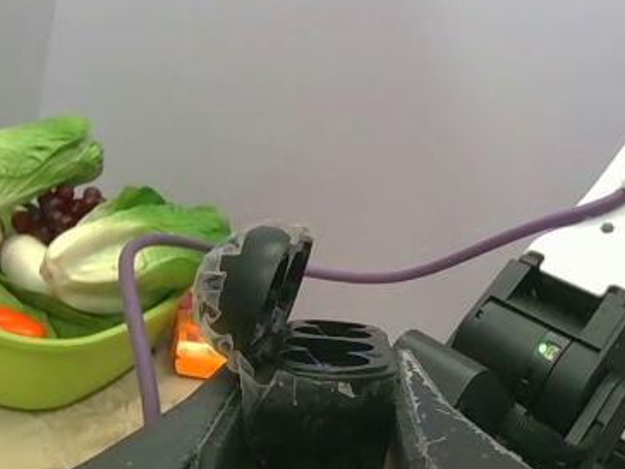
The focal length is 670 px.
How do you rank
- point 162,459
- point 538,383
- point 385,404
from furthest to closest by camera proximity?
1. point 538,383
2. point 385,404
3. point 162,459

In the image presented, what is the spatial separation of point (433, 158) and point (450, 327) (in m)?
0.201

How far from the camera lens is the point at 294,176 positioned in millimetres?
834

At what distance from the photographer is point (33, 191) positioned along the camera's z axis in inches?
27.92

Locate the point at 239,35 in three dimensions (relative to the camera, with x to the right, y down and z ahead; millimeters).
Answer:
(-88, -243, 836)

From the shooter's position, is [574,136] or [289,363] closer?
[289,363]

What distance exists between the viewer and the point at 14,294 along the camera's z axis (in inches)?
25.63

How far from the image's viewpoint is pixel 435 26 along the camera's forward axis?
75.0 centimetres

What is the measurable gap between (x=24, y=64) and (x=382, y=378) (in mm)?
919

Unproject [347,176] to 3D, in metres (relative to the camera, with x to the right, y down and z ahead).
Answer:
(0.044, -0.070, 0.810)

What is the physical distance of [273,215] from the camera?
0.851 metres

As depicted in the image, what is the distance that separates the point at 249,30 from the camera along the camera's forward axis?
0.831m

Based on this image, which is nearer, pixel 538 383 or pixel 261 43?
pixel 538 383

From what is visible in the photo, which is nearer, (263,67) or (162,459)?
(162,459)

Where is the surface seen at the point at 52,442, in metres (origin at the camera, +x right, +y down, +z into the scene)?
(-0.207, 0.166, 0.542)

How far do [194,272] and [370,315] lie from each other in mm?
252

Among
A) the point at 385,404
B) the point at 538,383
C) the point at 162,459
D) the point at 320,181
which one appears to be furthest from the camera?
the point at 320,181

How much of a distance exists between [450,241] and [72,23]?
577 millimetres

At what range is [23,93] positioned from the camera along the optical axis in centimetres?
91.7

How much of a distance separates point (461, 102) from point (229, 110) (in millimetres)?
290

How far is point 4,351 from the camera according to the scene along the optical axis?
0.533m

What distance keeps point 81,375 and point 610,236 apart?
446 mm

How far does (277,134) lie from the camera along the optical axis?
835mm
